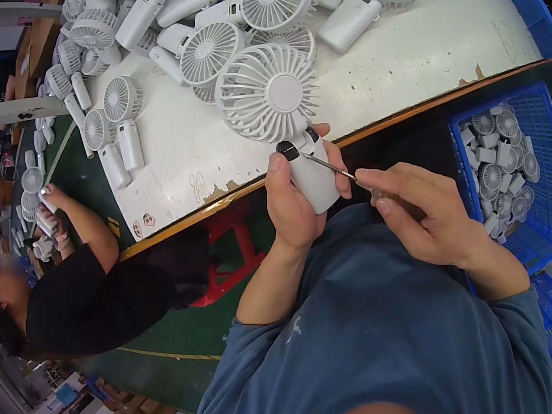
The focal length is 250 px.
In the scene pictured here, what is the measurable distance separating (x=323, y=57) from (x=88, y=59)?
1.623 ft

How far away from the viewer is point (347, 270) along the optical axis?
1.136ft

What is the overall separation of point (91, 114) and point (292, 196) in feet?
1.528

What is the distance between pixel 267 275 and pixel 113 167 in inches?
14.36

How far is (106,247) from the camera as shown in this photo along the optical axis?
1.684ft

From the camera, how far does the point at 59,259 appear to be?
0.642 metres

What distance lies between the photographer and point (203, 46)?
0.765 ft

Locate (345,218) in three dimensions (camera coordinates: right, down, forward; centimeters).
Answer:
(13.2, 2.2, 46.4)

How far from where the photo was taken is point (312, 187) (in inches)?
9.68

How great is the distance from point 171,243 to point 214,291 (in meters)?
0.321

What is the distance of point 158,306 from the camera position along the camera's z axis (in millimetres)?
655

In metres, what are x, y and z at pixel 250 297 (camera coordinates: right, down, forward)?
(-0.039, 0.138, 0.363)

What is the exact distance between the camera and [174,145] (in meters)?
0.391

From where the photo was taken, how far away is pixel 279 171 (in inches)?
8.48

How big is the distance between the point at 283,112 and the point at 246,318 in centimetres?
31.1

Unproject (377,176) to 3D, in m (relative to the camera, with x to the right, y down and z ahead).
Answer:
(0.086, -0.026, 0.198)

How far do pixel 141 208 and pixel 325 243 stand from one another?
36.5 cm

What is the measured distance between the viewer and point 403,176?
0.184m
